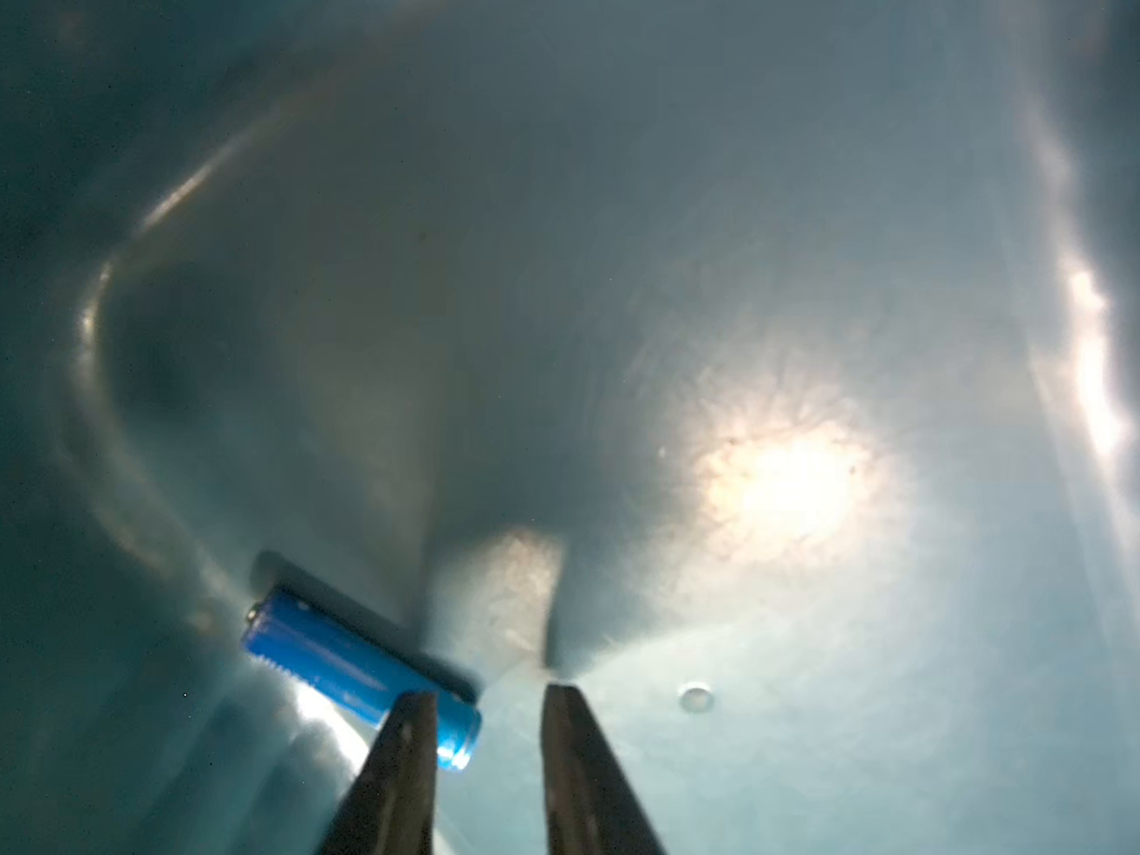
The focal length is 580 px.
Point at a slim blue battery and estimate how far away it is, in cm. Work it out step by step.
Position in the image: (296, 639)
Opposite edges: (253, 612), (473, 745)
Apparent size = √((473 − 253)² + (745 − 612)²) = 257 px
Real size ≈ 4.6 cm
Depth = focal length × real size / apparent size = 580 × 4.6 / 257 = 10.4 cm
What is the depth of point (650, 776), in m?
0.11
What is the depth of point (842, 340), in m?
0.07
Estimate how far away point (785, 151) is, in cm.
6.7
